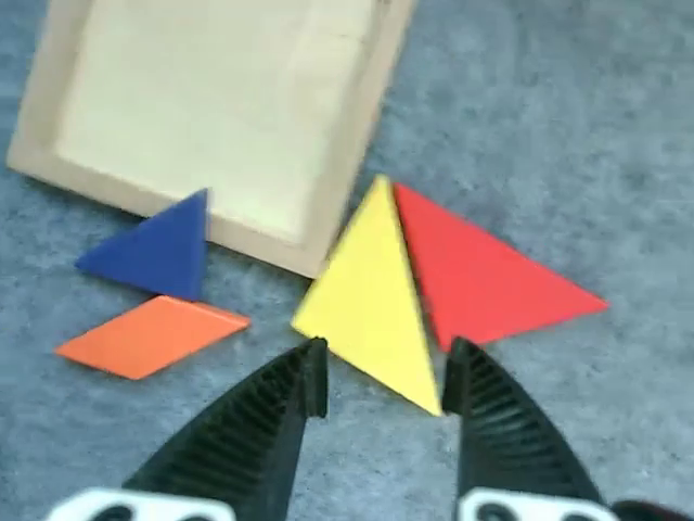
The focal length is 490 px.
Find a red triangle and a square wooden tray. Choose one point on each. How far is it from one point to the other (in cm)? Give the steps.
Red triangle: pixel (488, 293), depth ~ 18.9 cm
Square wooden tray: pixel (157, 100), depth ~ 18.4 cm
Offset across the image ~ 14.5 cm
Depth offset = 18.9 - 18.4 = 0.5 cm
Straight-line distance = sqrt(offset across the image**2 + depth offset**2) = sqrt(14.5**2 + 0.5**2) = 14.5 cm
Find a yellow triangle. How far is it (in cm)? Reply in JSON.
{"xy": [360, 306], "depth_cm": 18.8}
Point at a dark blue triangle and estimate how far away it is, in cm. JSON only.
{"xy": [157, 257], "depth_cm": 17.9}
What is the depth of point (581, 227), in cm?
19.5
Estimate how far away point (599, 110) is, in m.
0.19
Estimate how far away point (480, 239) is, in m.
0.19
